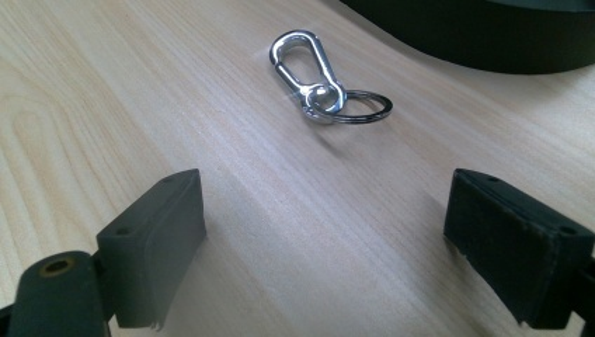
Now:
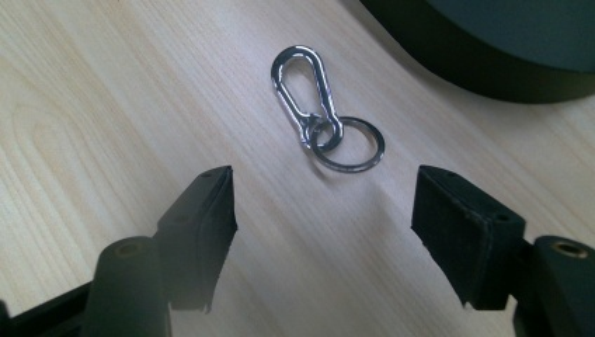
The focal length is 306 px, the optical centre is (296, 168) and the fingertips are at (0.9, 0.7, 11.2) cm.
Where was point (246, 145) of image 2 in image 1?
[244, 120]
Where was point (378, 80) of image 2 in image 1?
[375, 61]
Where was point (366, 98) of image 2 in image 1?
[366, 77]
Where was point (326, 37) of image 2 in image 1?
[321, 33]
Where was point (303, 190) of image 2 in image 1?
[308, 159]
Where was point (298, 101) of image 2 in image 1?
[297, 77]
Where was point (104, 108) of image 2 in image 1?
[96, 95]
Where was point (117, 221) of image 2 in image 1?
[95, 209]
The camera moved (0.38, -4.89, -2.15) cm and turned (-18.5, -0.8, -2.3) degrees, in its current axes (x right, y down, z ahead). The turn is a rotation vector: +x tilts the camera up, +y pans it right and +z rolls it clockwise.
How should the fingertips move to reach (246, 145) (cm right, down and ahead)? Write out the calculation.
In image 1: (244, 120)
Lens distortion: small
With the camera's turn undone = (244, 120) rotated by (18.5, 0.8, 2.3) degrees = (247, 7)
Shift in y = 7 - 145 = -138 px
Pixels from centre = 7 - 168 = -161 px
Depth = (focal length · move down - pixels from centre · move ahead) / shift = (306 · (-4.89) - (-161) · (-2.15)) / (-138) = (-1496.34 - 346.15) / (-138) = -1842.49 / (-138) = 13.4 cm
Right of the camera = (x - centre x) · depth / focal length = (246 - 296) · 13.4 / 306 = -2.2 cm
Down from the camera = (y - centre y) · depth / focal length = (145 - 168) · 13.4 / 306 = -1.0 cm
Offset = (right, down, depth) - fingertips = (-2.2, -1.0, 13.4) - (0.9, 0.7, 11.2) = (-3.1, -1.7, 2.2) cm
Would closing now pinch that exact spot? no
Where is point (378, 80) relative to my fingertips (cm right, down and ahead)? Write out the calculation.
In image 1: (375, 61)
Lens distortion: small
With the camera's turn undone = (375, 61) rotated by (18.5, 0.8, 2.3) degrees = (403, -66)
Shift in y = -66 - 80 = -146 px
Pixels from centre = -66 - 168 = -234 px
Depth = (focal length · move down - pixels from centre · move ahead) / shift = (306 · (-4.89) - (-234) · (-2.15)) / (-146) = (-1496.34 - 503.1) / (-146) = -1999.44 / (-146) = 13.7 cm
Right of the camera = (x - centre x) · depth / focal length = (378 - 296) · 13.7 / 306 = 3.7 cm
Down from the camera = (y - centre y) · depth / focal length = (80 - 168) · 13.7 / 306 = -3.9 cm
Offset = (right, down, depth) - fingertips = (3.7, -3.9, 13.7) - (0.9, 0.7, 11.2) = (2.8, -4.6, 2.5) cm
Would closing now pinch that exact spot? no
